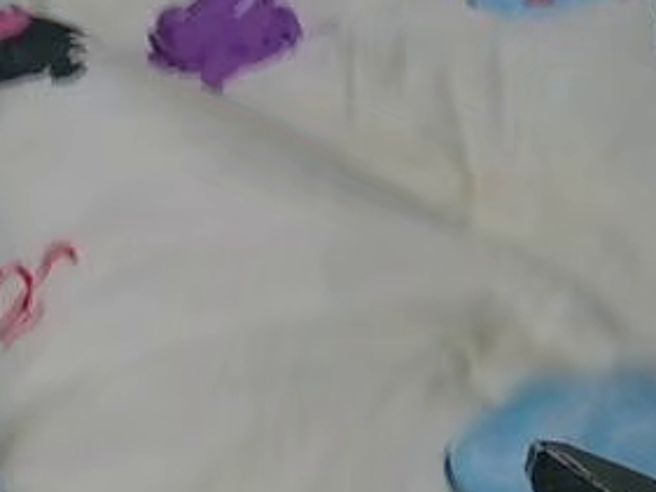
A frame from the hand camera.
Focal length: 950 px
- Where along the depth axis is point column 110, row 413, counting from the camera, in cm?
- Around 30.5 cm.
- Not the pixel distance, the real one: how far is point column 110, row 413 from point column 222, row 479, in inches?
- Around 2.1 in.
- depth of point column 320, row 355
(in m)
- Around 0.299 m.
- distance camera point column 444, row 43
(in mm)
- Around 498 mm.
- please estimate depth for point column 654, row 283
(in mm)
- Around 372 mm.
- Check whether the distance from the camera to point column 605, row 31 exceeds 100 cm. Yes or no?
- No.
